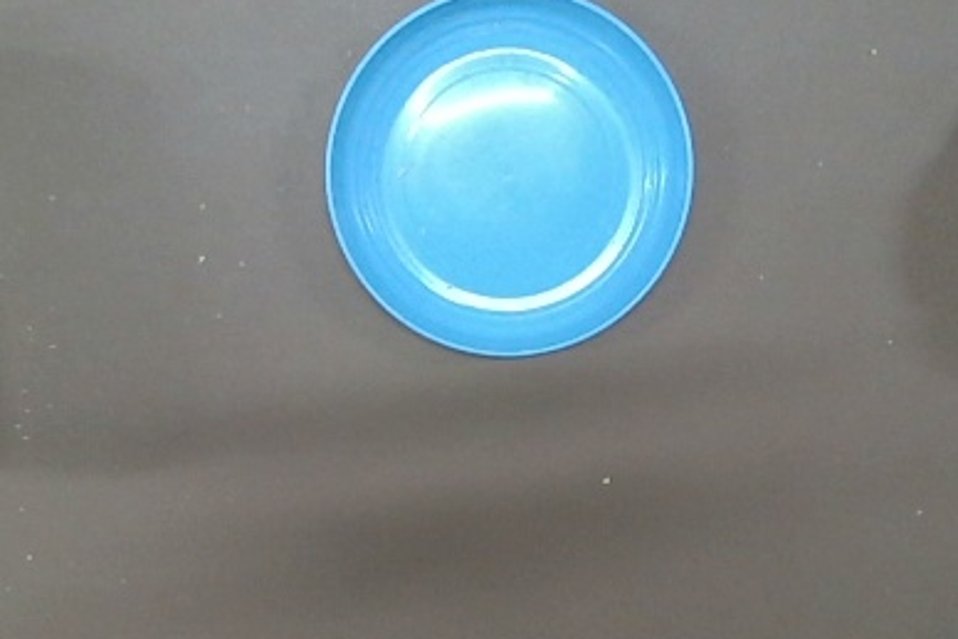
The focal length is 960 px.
Would you mind estimating how wide the blue plate is? Round it. Tell me briefly.
Answer:
Edge to edge, the blue plate spans 0.20 m.
How much distance separates the camera from the blue plate? Round it. Tell me briefly.
Answer:
The blue plate appears at a camera distance of 0.53 m.
